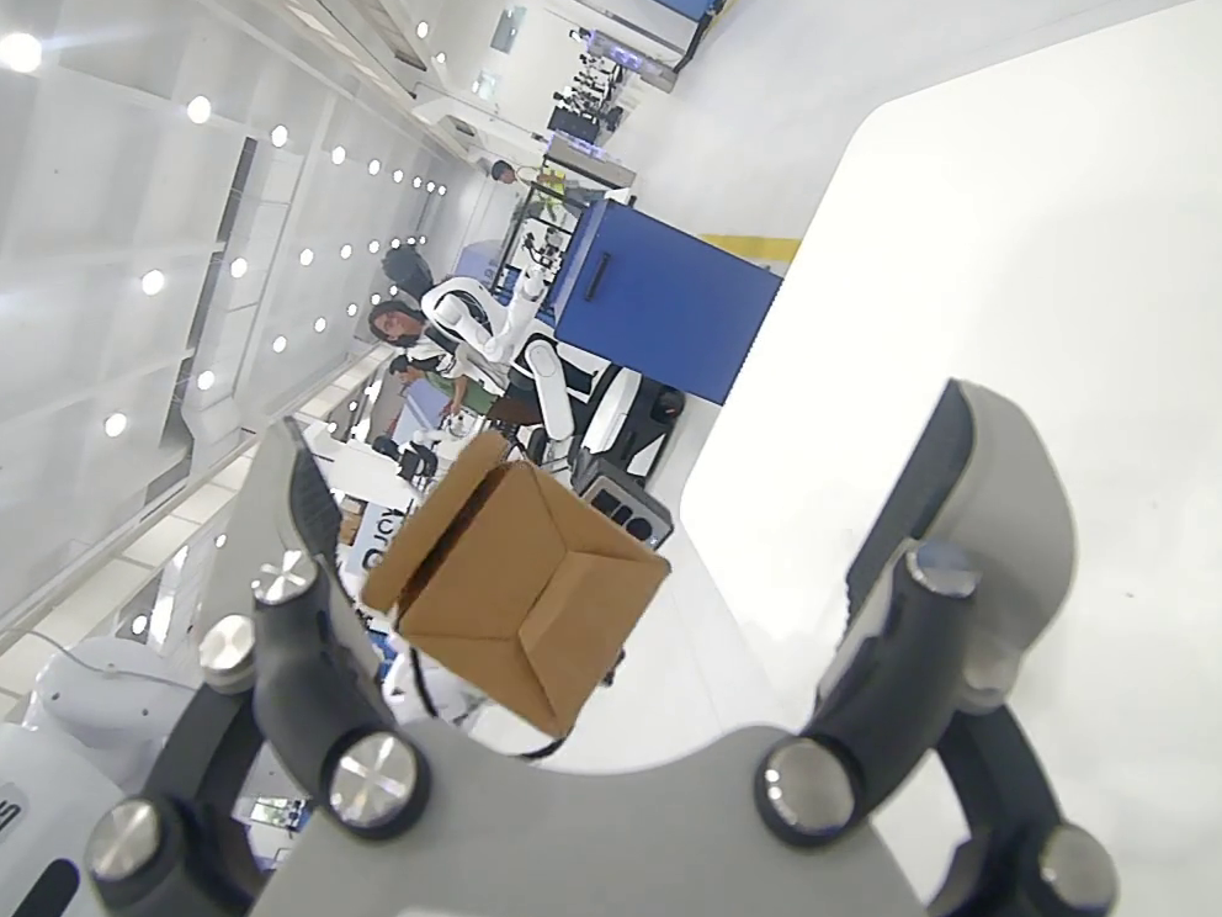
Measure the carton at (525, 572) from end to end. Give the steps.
True size ≈ 8.5 cm
Endpoints: (453, 673), (579, 498)
Size in pixels = √((579 − 453)² + (673 − 498)²) = 216 px
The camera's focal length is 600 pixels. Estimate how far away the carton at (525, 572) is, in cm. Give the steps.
Distance from the camera = focal length × true size ÷ size in pixels = 600 × 8.5 ÷ 216 = 23.6 cm
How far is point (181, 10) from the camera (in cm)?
418.6
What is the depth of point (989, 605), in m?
0.074
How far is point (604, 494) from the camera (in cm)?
39.0
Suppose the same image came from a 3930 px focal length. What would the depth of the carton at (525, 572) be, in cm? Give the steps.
Distance from the camera = focal length × true size ÷ size in pixels = 3930 × 8.5 ÷ 216 = 154.7 cm
